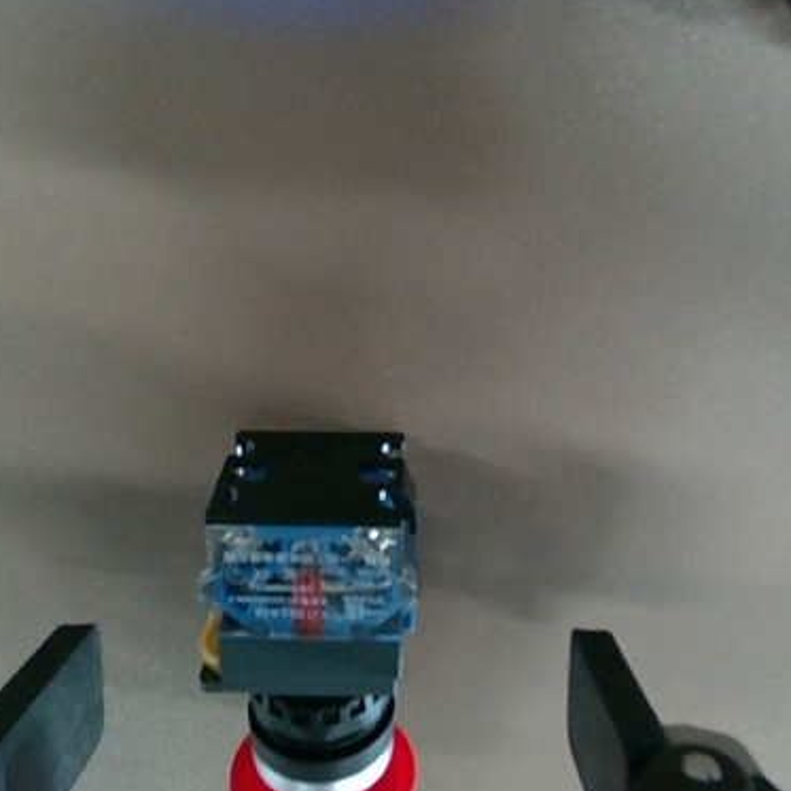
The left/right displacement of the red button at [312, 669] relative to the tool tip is 4 millimeters to the left.
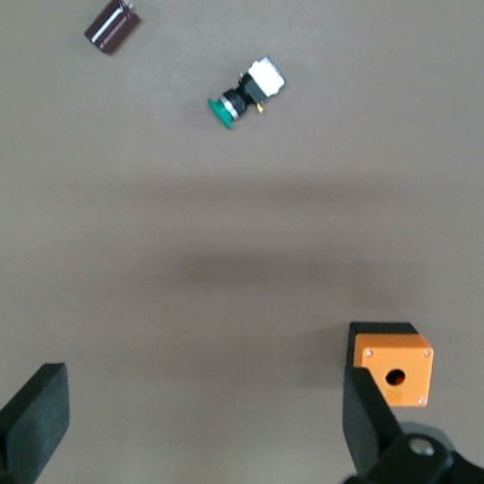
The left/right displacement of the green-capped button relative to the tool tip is 19 millimeters to the right.
